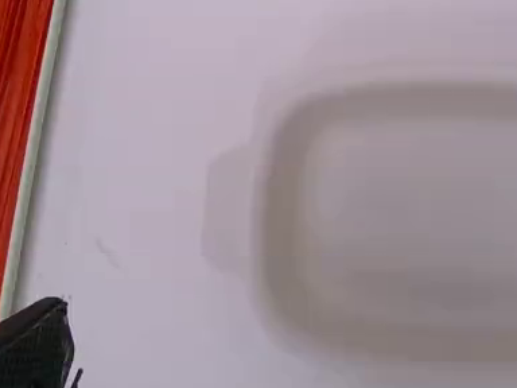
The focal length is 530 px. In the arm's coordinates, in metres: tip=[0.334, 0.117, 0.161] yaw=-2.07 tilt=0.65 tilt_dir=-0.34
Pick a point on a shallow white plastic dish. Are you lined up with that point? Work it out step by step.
Shallow white plastic dish: at (450, 206)
Going straight down, the gripper lands at: (373, 261)
Offset right in the image ≈ 0.043 m
Offset up in the image ≈ 0.028 m
Image right, in the arm's axes = (cos(yaw), sin(yaw)) = (cos(-2.07), sin(-2.07)) = (-0.479, -0.878)
Image up, in the arm's axes = (-sin(yaw), cos(yaw)) = (0.878, -0.479)
Move = offset right × image right + offset up × image up = 0.043 × (-0.479, -0.878) + 0.028 × (0.878, -0.479) = (0.004, -0.051) m
Goal = tip + move = (0.334, 0.117) + (0.004, -0.051) = (0.338, 0.066) m
Length of the move = √(0.004² + (-0.051)²) = 0.051 m
Lined up (within 0.02 m)? 0.051 ≥ 0.02, so no
